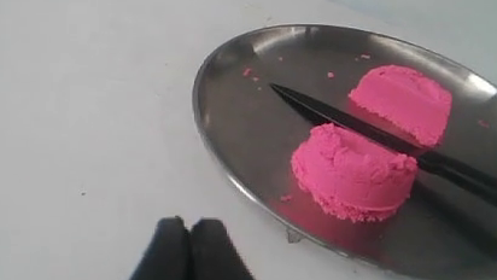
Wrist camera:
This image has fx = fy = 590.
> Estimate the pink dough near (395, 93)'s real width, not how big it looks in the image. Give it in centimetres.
6.4 centimetres wide.
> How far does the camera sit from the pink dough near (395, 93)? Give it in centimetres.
The depth is 42.6 centimetres.
